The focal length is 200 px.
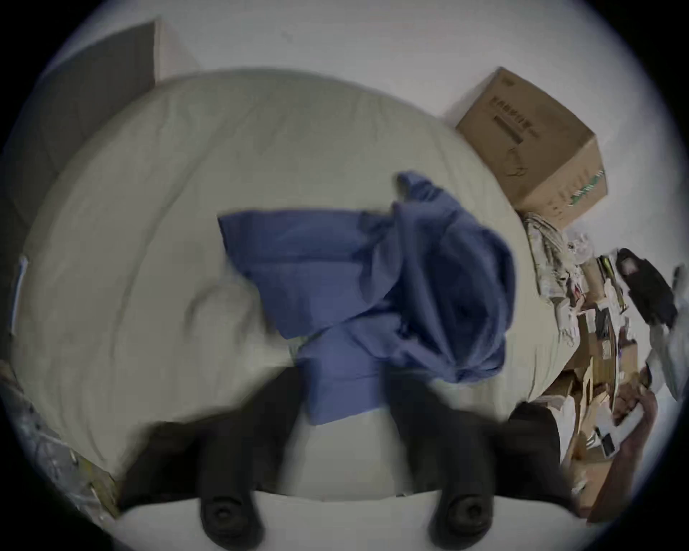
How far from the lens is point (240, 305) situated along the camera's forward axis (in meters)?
0.170

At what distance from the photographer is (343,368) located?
166 millimetres

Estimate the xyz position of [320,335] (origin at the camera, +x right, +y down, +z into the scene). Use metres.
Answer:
(-0.021, 0.052, 0.174)

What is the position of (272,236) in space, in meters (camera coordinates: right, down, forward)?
(-0.073, -0.040, 0.195)

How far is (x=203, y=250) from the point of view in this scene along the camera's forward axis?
176 millimetres

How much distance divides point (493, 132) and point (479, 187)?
0.481 meters

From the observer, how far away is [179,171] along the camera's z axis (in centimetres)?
19.9

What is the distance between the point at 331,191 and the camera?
0.862ft

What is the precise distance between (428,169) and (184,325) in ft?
1.657

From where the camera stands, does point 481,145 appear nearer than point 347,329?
No

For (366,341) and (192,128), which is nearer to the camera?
(366,341)

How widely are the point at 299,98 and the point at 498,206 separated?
64.1 centimetres

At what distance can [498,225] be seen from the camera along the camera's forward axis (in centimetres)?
42.8

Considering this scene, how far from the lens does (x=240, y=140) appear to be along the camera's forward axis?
25.5cm

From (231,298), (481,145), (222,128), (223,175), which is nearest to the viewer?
(231,298)

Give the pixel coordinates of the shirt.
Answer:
[409,278]

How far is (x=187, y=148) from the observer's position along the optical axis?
21.8 centimetres

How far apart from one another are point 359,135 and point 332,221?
272 mm
